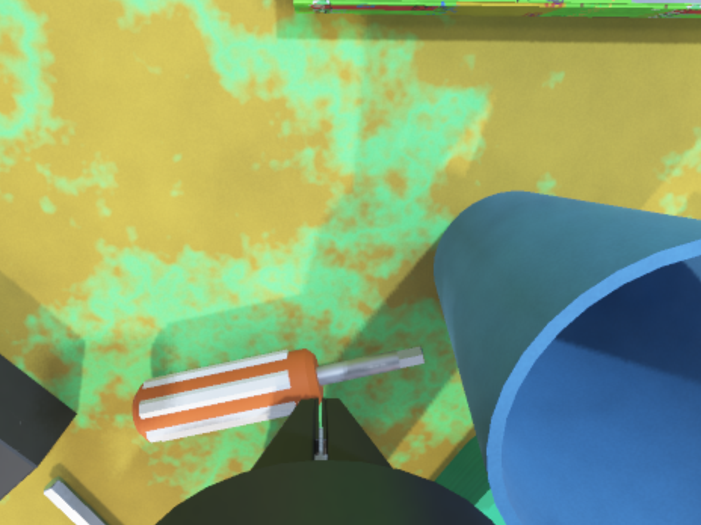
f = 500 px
Let me know the depth of the point at x=674, y=42.
Answer:
approx. 18.2 centimetres
How much distance separates the camera from the hex key at x=88, y=521?
Answer:
approx. 22.6 centimetres
Need depth of the point at x=61, y=208 from the camera.
Answer:
approx. 18.6 centimetres
Give me the range from the camera to the screwdriver at x=247, y=389.
Answer:
approx. 18.9 centimetres
Please tell me the depth of the cup at x=633, y=383 as seen from the camera.
Answer:
approx. 16.5 centimetres
the point at x=449, y=386 or the point at x=245, y=121 nearer to camera
Answer:
the point at x=245, y=121
